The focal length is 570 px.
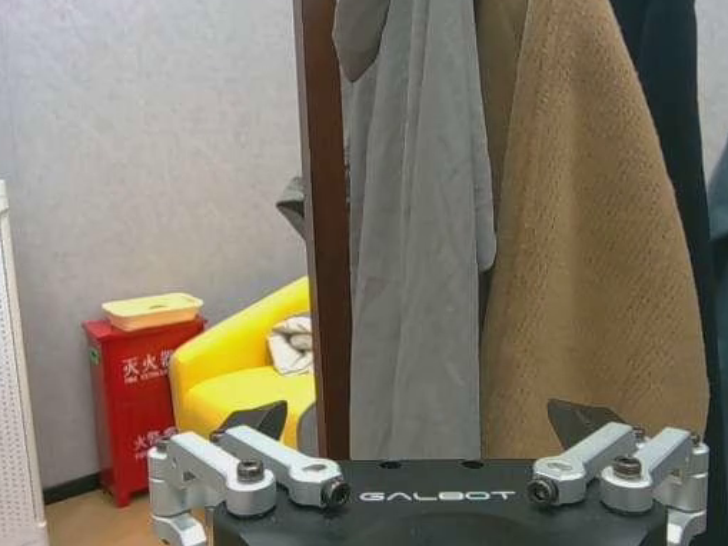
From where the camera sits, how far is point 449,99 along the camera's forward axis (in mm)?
345

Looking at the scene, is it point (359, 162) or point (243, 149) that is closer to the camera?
point (359, 162)

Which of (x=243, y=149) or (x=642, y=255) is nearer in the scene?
(x=642, y=255)

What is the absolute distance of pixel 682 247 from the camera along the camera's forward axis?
35.6cm

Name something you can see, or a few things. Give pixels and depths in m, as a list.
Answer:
- yellow seat [246,375]: 1.852 m

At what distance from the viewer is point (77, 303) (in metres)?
1.89

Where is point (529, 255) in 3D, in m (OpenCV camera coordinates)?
(0.108, -0.012, 0.363)

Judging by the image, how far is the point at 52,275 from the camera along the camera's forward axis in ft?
6.03

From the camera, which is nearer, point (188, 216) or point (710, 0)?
point (710, 0)

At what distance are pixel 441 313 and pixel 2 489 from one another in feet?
4.99

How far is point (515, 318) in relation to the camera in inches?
14.41

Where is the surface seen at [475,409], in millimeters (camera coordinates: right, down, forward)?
(69, 85, 344)

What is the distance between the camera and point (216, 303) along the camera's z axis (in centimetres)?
219.7

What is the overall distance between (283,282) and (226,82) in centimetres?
80.9

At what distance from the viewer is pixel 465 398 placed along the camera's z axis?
0.34m

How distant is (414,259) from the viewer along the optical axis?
0.35 m

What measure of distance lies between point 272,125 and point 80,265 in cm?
89.2

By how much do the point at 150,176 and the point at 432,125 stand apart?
1.85m
